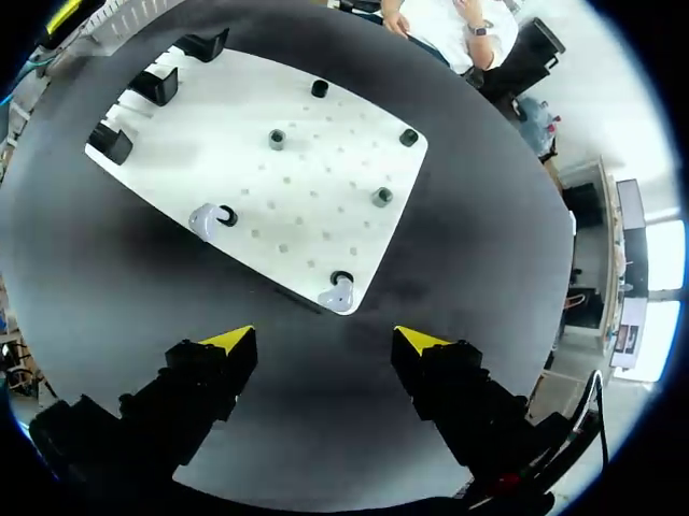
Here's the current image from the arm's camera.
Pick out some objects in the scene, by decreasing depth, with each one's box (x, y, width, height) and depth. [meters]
- black plastic bracket: [399, 129, 20, 18], 0.154 m
- gray cylindrical peg: [371, 187, 22, 20], 0.147 m
- white pegboard: [86, 48, 341, 266], 0.145 m
- black plastic bracket: [311, 80, 18, 18], 0.141 m
- gray cylindrical peg: [268, 129, 18, 21], 0.135 m
- gray plastic hook: [318, 273, 35, 40], 0.110 m
- gray plastic hook: [188, 203, 49, 39], 0.099 m

